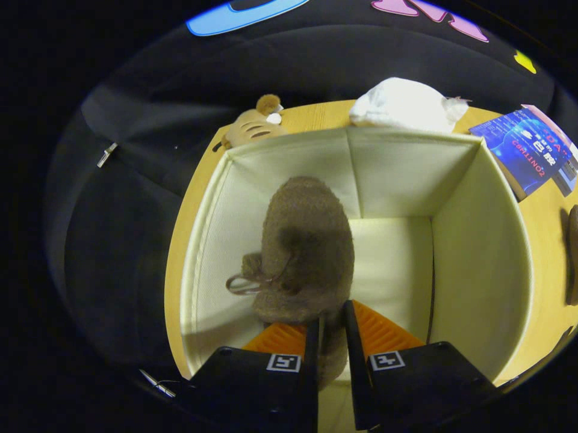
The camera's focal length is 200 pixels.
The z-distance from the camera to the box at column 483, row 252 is 8.4 cm.
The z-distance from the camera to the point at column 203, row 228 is 12.9 cm.
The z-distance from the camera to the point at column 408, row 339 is 6.5 cm.
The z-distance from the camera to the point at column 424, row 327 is 16.2 cm.
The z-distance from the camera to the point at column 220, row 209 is 14.2 cm.
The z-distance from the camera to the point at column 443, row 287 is 15.2 cm.
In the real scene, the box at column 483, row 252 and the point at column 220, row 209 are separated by 19.6 cm, point to point.
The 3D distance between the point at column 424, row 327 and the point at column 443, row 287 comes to 7.1 cm.
